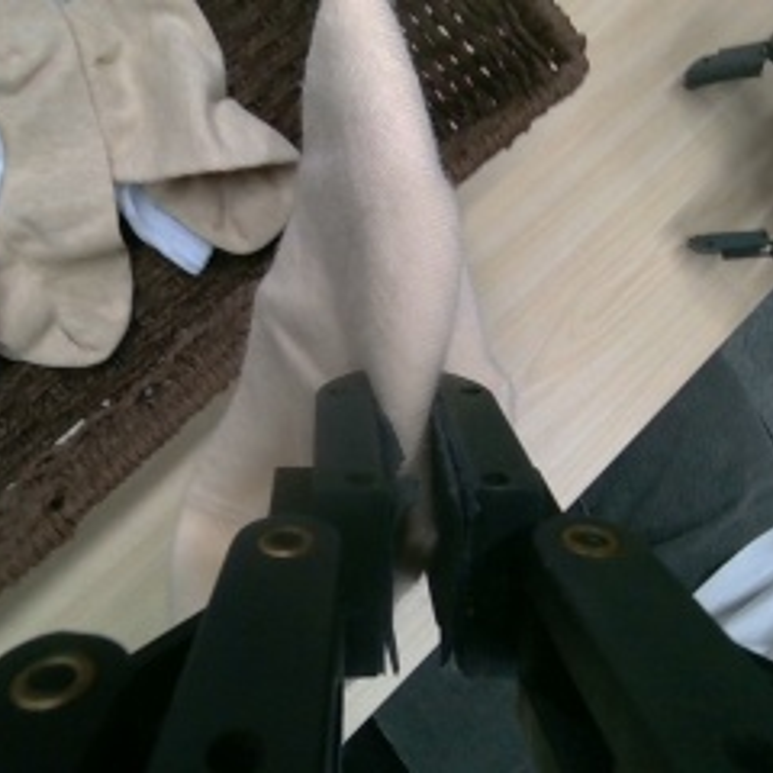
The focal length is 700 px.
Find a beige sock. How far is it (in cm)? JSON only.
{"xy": [198, 149], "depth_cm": 27.1}
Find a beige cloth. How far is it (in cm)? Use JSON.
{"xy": [368, 307], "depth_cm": 10.7}
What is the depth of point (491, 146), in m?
0.235
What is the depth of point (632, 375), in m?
0.401
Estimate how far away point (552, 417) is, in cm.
38.4
